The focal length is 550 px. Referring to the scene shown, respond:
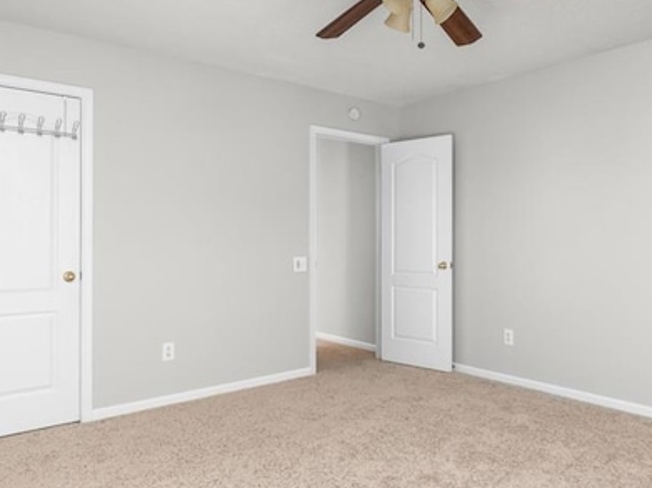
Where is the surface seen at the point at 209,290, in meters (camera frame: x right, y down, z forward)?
(-0.83, 0.34, 4.15)

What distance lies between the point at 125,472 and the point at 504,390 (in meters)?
2.57

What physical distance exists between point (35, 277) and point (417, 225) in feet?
9.42

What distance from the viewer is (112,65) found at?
376cm

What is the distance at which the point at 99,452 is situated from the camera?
3.13 m

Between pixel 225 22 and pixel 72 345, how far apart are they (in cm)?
220

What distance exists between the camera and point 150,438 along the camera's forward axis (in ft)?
10.8

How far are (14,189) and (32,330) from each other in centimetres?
85

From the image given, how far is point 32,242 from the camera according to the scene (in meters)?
3.53

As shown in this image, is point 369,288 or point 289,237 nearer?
point 289,237

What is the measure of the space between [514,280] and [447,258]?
0.64m

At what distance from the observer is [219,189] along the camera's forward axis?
164 inches

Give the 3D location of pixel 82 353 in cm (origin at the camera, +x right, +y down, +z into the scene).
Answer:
(-151, 69, 368)

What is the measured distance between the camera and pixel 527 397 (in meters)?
3.82

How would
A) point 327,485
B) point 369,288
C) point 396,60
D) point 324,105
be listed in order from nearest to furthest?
point 327,485
point 396,60
point 324,105
point 369,288

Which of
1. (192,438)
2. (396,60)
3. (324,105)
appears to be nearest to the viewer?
(192,438)

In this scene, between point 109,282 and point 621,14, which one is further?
point 109,282

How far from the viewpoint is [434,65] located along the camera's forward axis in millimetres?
3971

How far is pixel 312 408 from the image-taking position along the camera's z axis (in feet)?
12.3

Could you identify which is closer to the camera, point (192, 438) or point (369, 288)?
point (192, 438)

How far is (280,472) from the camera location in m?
2.75

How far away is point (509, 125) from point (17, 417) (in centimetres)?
385

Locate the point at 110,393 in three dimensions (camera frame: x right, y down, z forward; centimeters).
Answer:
(-137, 97, 376)
